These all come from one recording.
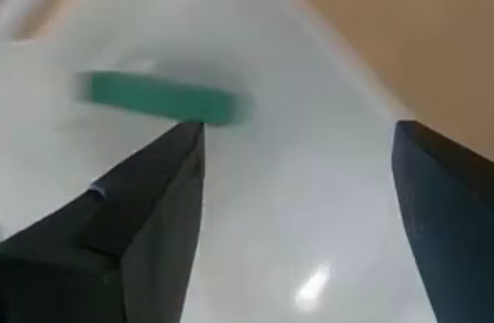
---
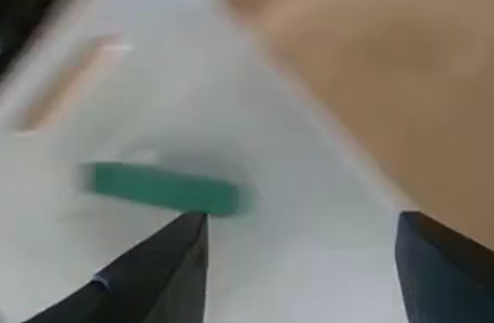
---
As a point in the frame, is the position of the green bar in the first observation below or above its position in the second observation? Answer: above
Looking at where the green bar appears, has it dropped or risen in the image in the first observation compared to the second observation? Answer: risen
